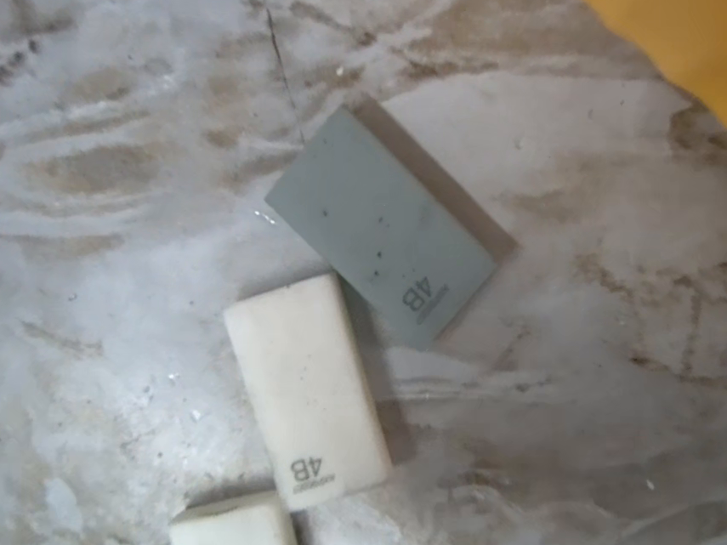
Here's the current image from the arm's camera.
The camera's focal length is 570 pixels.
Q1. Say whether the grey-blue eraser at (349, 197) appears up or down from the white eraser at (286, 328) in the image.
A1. up

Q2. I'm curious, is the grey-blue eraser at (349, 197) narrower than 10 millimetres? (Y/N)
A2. N

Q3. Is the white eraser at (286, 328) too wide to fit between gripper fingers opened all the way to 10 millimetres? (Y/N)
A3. Y

